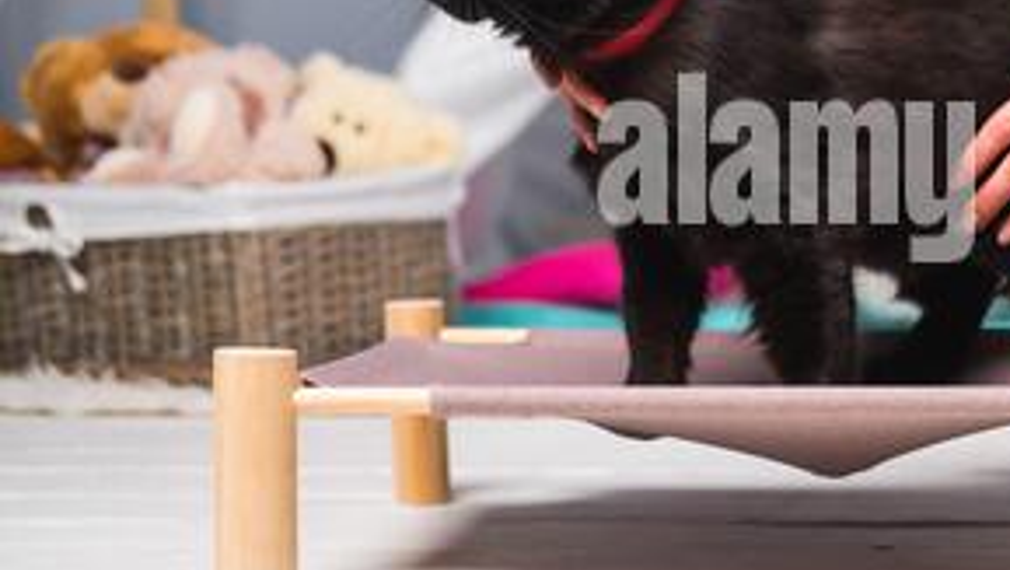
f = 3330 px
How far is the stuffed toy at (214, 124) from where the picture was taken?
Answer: 286.0 centimetres, roughly.
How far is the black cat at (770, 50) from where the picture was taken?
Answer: 188.8 centimetres, roughly.
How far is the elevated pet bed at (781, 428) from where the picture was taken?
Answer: 175.2 centimetres, roughly.
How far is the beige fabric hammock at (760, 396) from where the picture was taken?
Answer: 170.3 centimetres, roughly.
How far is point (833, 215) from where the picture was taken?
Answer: 190.1 centimetres, roughly.
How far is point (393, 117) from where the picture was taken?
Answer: 295.7 centimetres, roughly.
